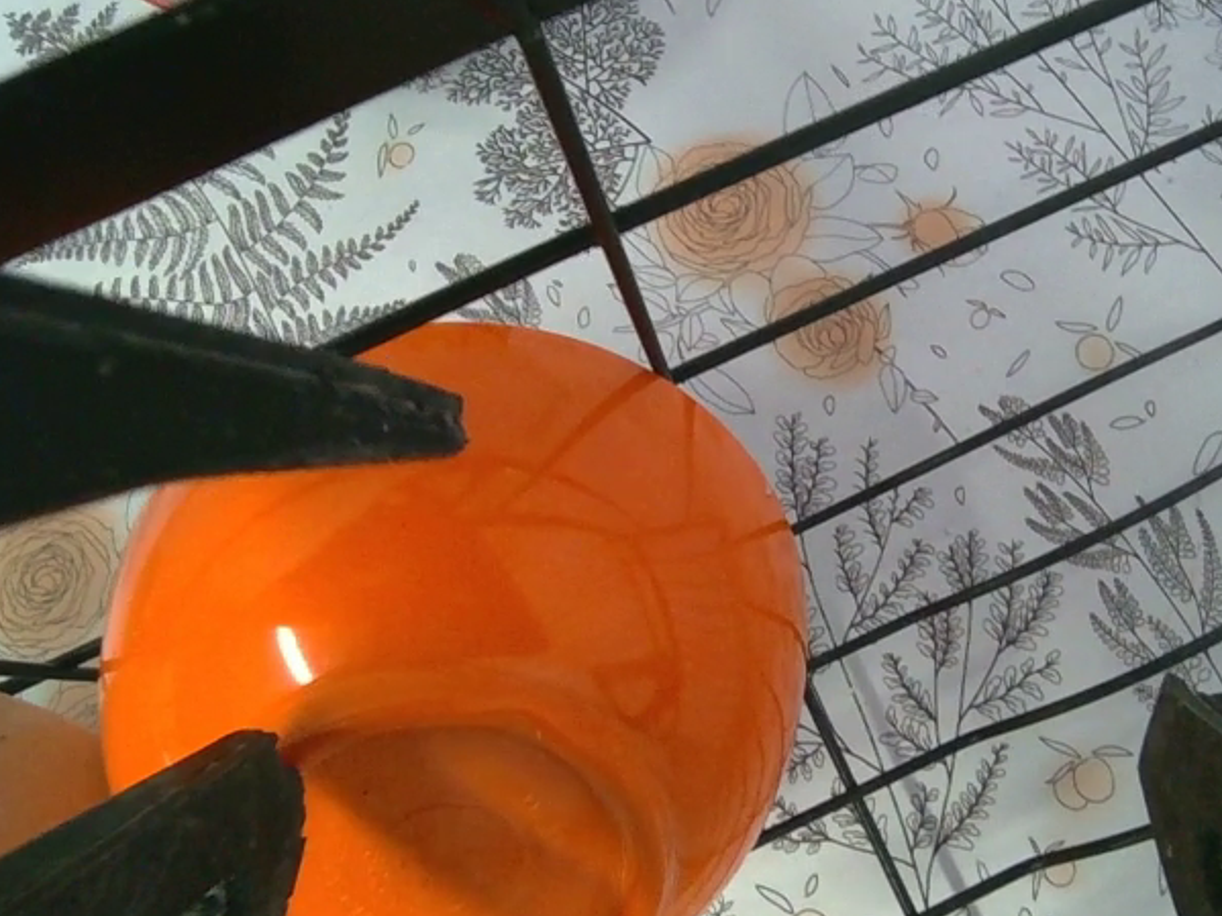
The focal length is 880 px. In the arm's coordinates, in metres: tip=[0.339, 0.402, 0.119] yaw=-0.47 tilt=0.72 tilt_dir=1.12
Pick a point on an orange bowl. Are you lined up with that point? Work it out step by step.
Orange bowl: at (484, 598)
Going straight down, the gripper lands at: (722, 766)
Gap right in the image ≈ -0.027 m
Gap up in the image ≈ 0.020 m
Image right, in the arm's axes = (cos(yaw), sin(yaw)) = (cos(-0.47), sin(-0.47)) = (0.892, -0.453)
Image up, in the arm's axes = (-sin(yaw), cos(yaw)) = (0.453, 0.892)
Move = gap right · image right + gap up · image up = -0.027 · (0.892, -0.453) + 0.020 · (0.453, 0.892) = (-0.015, 0.030) m
New position = tip + move = (0.339, 0.402) + (-0.015, 0.030) = (0.324, 0.432) m
Length of the move = √((-0.015)² + 0.030²) = 0.034 m
Lined up (within 0.02 m)? 0.034 ≥ 0.02, so no
